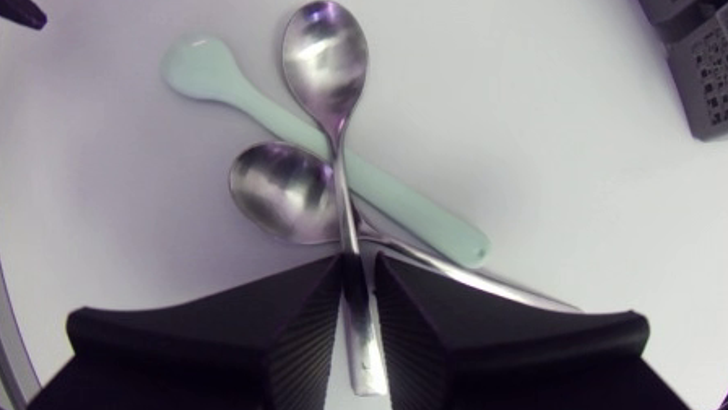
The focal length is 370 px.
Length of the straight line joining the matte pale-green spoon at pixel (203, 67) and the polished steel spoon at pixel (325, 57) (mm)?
roughly 43 mm
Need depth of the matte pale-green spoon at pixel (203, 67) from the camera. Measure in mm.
112 mm from the camera.
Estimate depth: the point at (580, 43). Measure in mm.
Maybe 114 mm.
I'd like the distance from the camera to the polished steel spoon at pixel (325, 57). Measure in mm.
Maybe 109 mm.
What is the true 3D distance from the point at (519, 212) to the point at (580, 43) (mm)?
Around 71 mm.
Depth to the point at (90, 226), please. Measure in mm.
The depth is 110 mm.
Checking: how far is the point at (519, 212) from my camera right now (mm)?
Depth: 111 mm.
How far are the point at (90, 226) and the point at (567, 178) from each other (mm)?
Roughly 171 mm.
